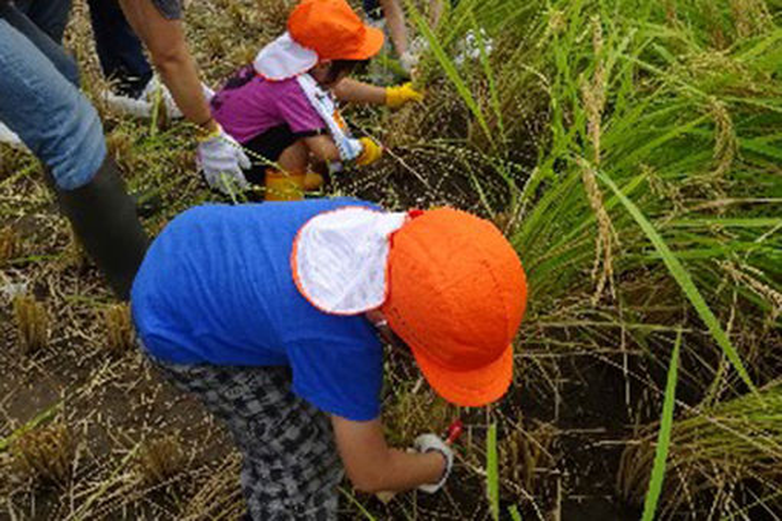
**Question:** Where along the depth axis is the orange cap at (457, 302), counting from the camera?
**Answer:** 1.43 meters

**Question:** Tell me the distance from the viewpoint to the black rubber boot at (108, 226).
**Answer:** 2.18 meters

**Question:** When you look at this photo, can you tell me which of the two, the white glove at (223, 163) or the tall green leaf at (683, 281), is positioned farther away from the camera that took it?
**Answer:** the white glove

